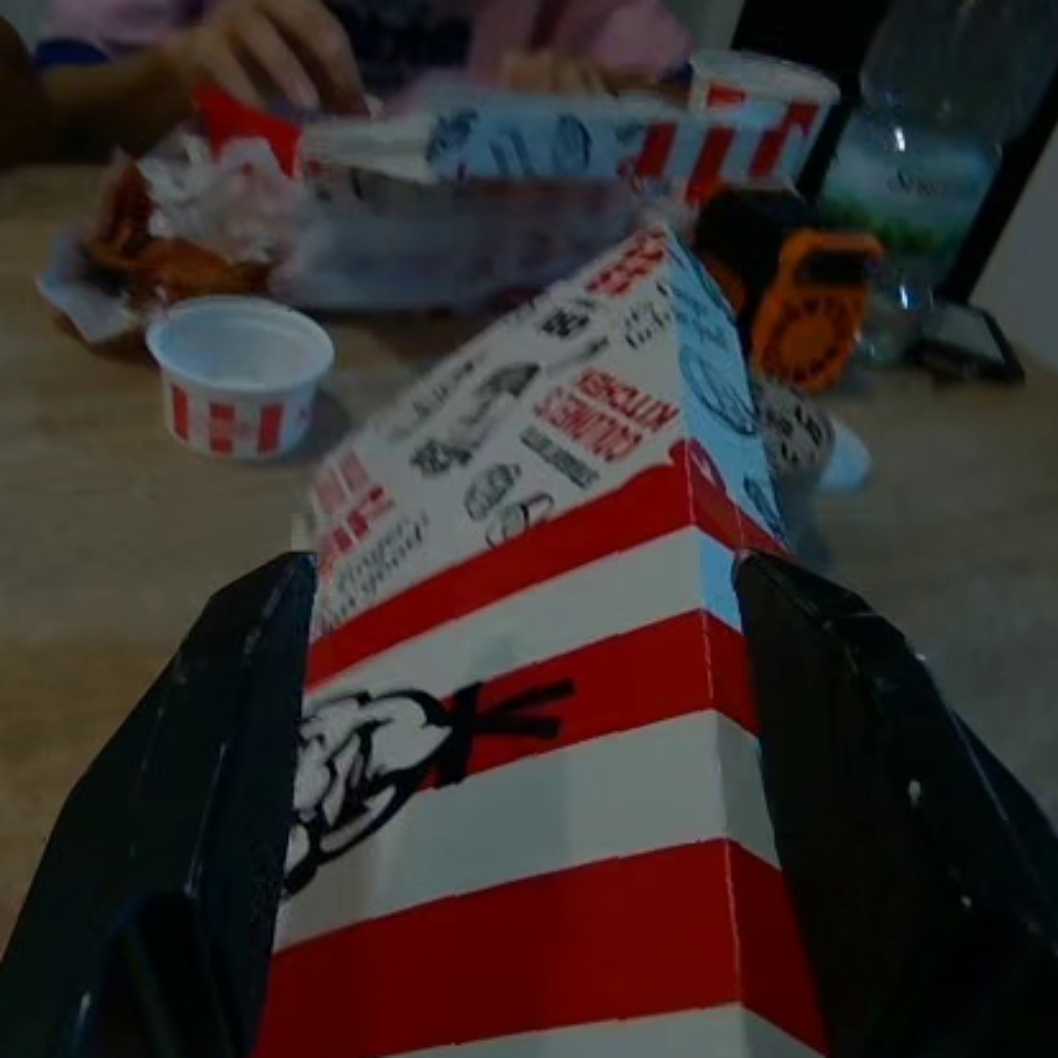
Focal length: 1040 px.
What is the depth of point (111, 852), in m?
0.069
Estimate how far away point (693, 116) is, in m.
0.432
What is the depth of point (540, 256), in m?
0.535
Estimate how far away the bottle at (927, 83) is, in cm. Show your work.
Real size ≈ 8.8 cm
Edge pixels: (868, 55), (1025, 130)
Apparent size = √((1025 − 868)² + (130 − 55)²) = 174 px
Distance = focal length × real size / apparent size = 1040 × 8.8 / 174 = 52.6 cm
